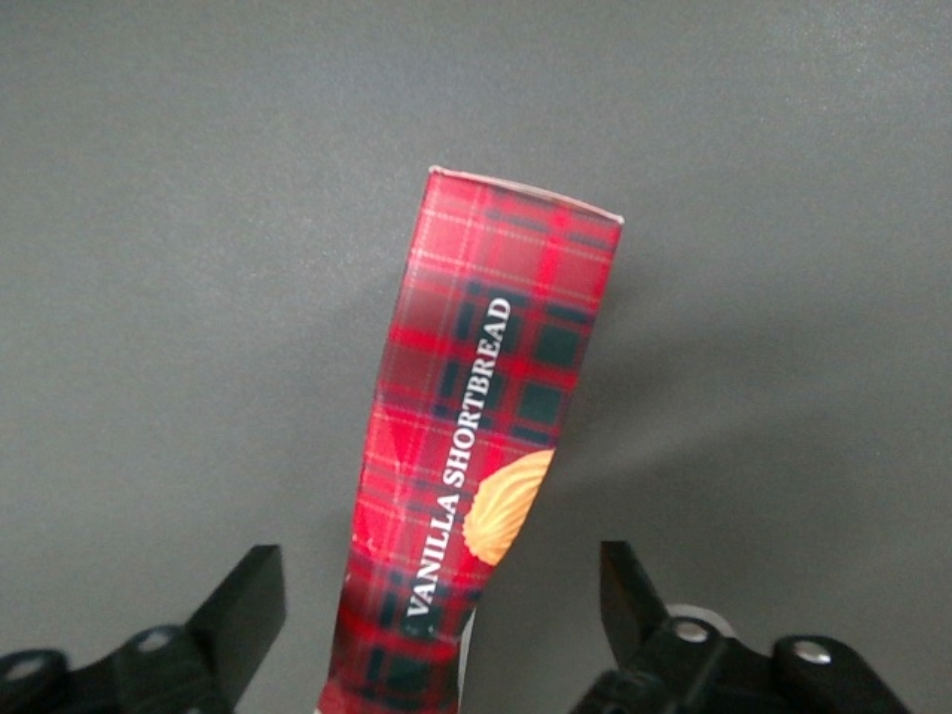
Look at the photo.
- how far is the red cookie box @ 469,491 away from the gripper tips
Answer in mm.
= 49
